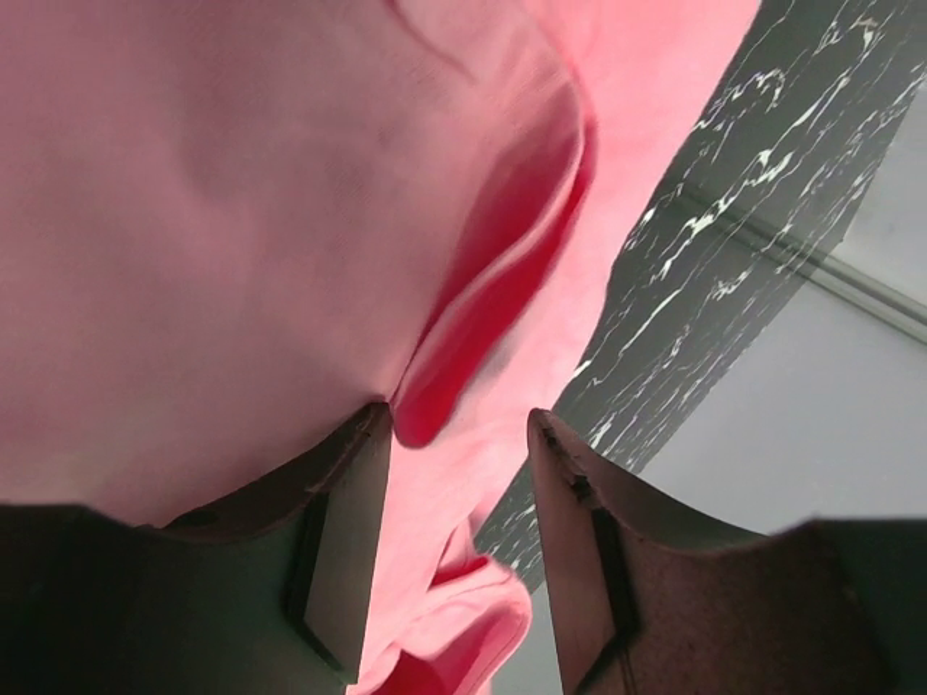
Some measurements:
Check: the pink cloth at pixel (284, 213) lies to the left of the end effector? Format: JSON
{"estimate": true}

